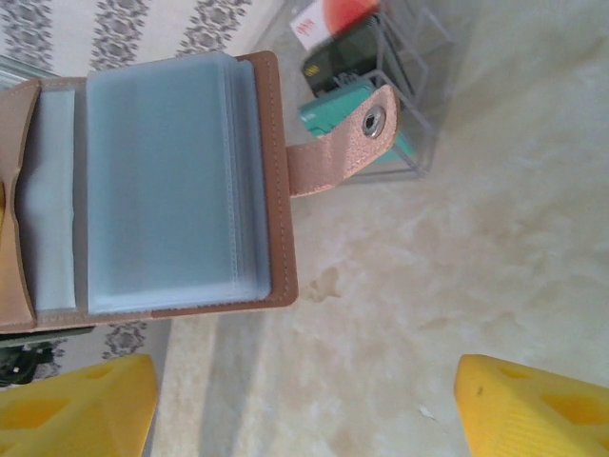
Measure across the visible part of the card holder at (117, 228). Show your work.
Actual size ≈ 9.9 cm
Edge pixels: (183, 58), (207, 311)
Apparent size = √((207 − 183)² + (311 − 58)²) = 254 px
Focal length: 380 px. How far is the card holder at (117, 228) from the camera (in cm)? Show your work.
Depth = focal length × actual size / apparent size = 380 × 9.9 / 254 = 14.8 cm
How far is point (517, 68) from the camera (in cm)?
19.8
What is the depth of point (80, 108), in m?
0.154
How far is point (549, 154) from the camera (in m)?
0.174
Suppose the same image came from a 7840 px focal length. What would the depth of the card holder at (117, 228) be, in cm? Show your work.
Depth = focal length × actual size / apparent size = 7840 × 9.9 / 254 = 305.6 cm
